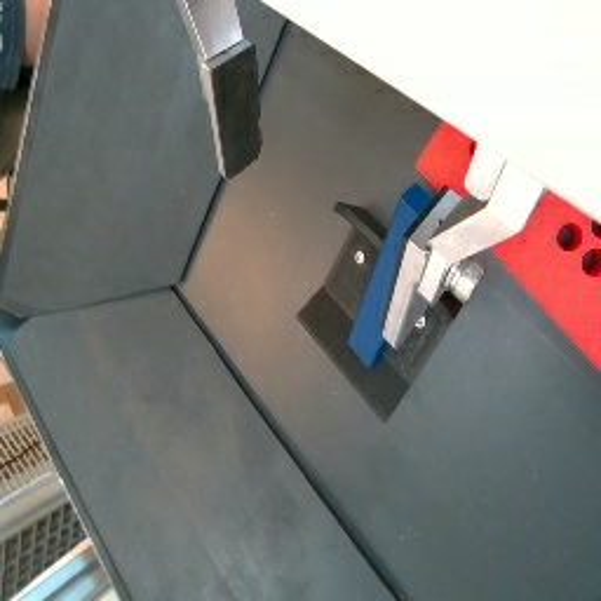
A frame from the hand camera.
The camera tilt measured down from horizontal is 61°.
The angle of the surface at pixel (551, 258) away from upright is 90°.
